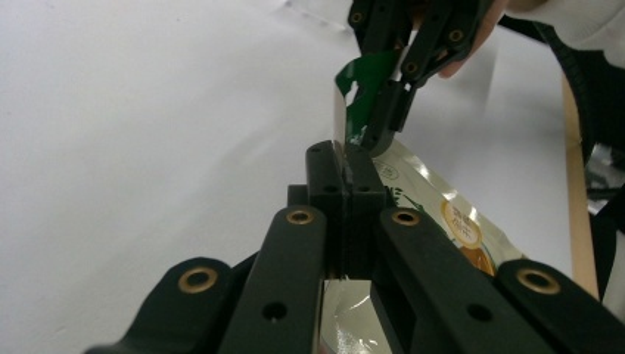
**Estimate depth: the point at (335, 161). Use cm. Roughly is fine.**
It's 11cm away.

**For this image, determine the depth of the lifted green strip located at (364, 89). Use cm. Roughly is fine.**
Roughly 15cm.

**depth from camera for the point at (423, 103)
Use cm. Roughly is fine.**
Estimated at 30cm.

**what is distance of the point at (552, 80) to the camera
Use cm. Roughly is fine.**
About 41cm.

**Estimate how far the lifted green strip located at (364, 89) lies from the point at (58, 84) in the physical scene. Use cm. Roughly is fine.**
Somewhere around 21cm.

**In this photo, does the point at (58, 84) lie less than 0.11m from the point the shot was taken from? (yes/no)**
No

